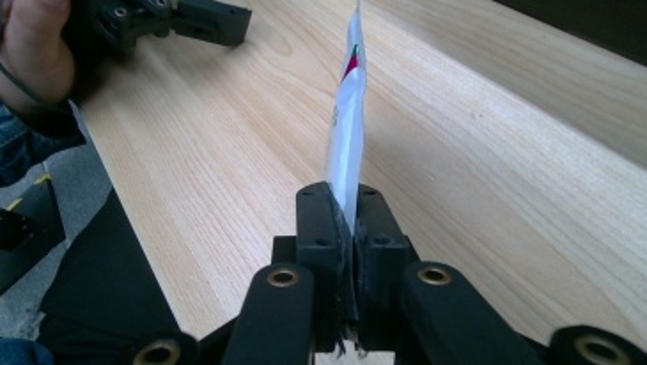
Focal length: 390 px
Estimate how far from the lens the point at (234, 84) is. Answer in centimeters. 21.7 centimeters.
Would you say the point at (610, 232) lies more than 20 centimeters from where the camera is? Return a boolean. False
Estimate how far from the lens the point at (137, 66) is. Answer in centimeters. 25.9 centimeters.
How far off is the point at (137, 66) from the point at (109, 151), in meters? 0.066 meters.
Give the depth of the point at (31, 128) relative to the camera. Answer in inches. 9.8 inches.
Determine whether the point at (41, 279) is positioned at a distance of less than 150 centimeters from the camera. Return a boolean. True
